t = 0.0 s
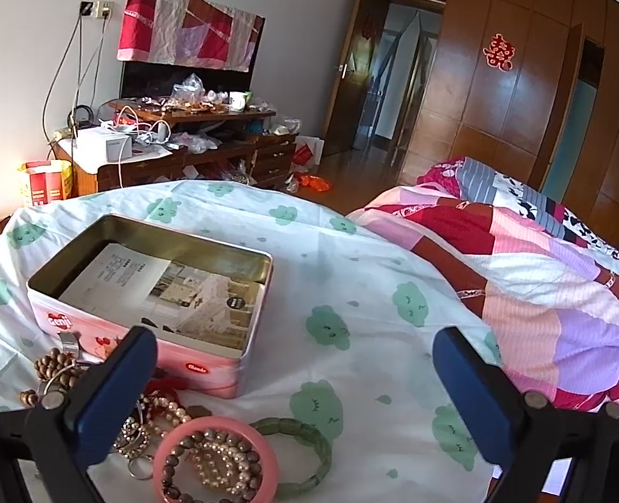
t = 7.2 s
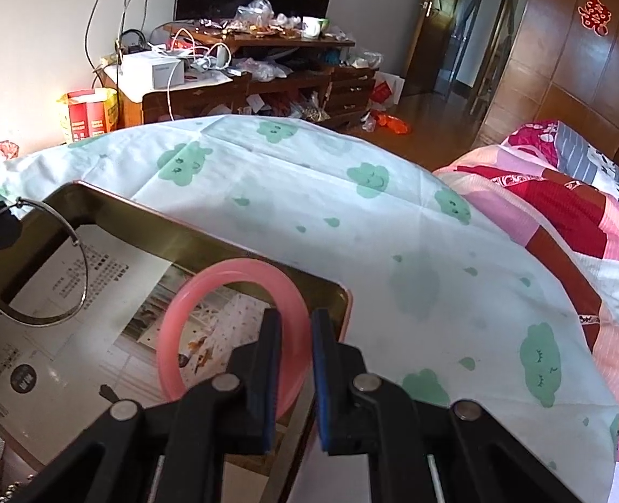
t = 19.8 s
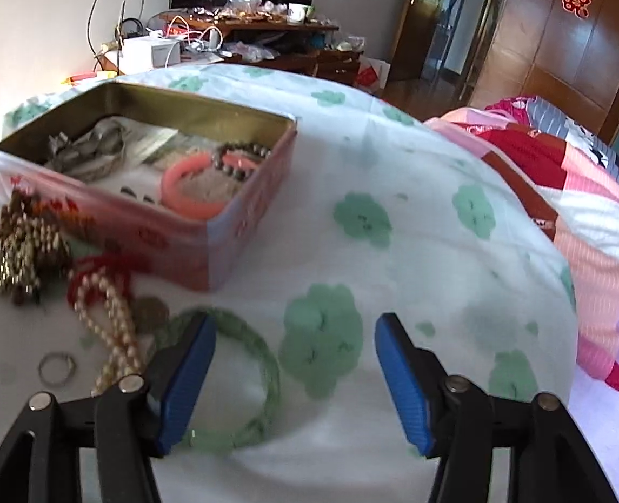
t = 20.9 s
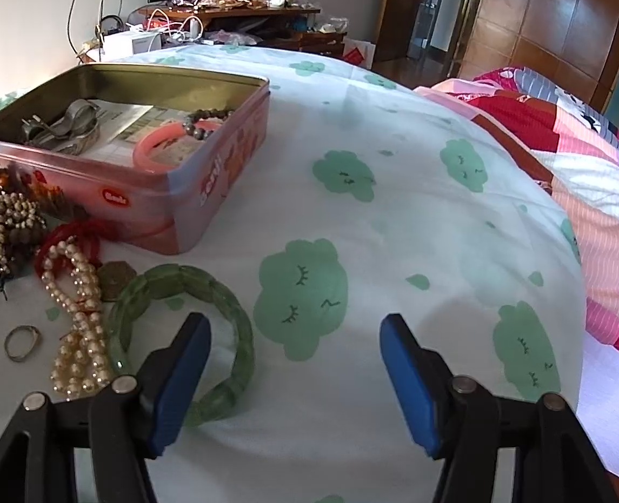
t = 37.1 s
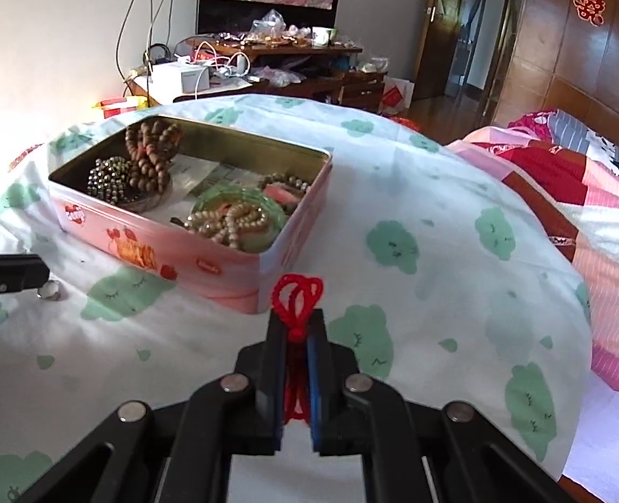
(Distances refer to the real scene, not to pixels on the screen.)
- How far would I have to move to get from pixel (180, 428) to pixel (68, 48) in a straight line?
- 156.4 centimetres
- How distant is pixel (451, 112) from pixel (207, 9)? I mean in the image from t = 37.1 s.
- 279.1 centimetres
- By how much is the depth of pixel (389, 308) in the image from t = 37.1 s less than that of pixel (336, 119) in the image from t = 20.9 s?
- 7.6 centimetres
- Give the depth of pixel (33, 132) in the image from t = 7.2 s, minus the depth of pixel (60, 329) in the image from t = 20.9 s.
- 83.9 centimetres
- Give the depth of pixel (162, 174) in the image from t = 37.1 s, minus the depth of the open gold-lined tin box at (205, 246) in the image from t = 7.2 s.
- 5.1 centimetres
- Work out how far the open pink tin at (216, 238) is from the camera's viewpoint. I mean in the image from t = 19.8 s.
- 14.8 centimetres
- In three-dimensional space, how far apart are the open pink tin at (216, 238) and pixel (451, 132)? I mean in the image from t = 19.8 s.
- 53.2 centimetres
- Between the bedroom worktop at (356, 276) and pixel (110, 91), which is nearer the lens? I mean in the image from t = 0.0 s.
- the bedroom worktop at (356, 276)
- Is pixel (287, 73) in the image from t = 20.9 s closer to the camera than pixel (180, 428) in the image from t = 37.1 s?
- no
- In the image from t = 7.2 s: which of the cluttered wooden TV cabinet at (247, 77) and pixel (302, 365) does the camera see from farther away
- the cluttered wooden TV cabinet at (247, 77)
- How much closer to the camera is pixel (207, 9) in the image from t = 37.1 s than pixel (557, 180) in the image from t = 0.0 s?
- 114.2 centimetres
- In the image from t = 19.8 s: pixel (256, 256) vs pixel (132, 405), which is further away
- pixel (256, 256)
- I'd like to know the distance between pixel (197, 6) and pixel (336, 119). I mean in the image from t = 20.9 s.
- 133.1 centimetres
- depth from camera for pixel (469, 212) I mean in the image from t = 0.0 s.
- 82.3 centimetres
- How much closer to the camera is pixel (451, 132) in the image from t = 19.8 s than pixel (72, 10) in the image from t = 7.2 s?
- 21.7 centimetres
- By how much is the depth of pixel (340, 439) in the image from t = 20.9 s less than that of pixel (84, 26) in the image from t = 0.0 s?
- 83.2 centimetres
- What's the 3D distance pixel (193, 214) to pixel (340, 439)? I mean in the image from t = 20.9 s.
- 11.8 centimetres
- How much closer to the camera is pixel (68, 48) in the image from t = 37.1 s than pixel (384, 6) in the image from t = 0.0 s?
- 208.1 centimetres
